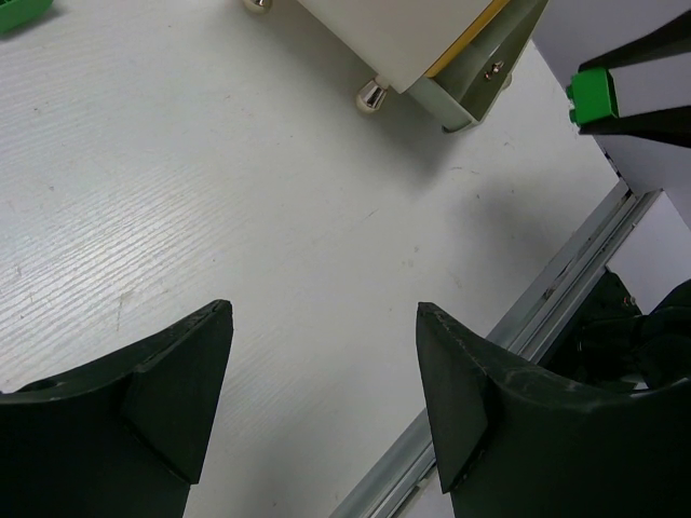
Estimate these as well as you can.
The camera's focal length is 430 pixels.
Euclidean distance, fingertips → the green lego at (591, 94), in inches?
9.2
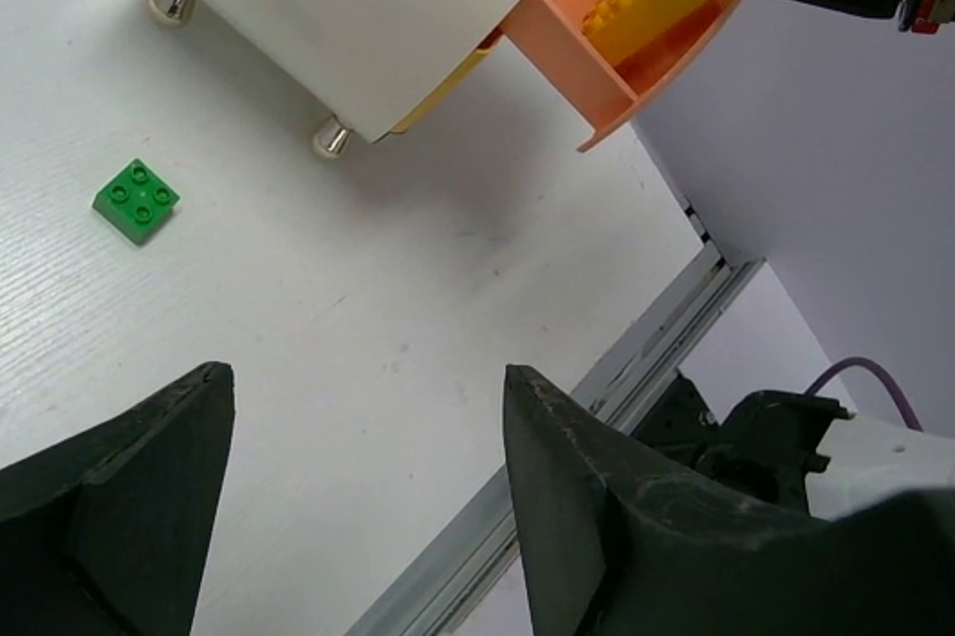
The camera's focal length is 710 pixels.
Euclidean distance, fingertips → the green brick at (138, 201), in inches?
10.8
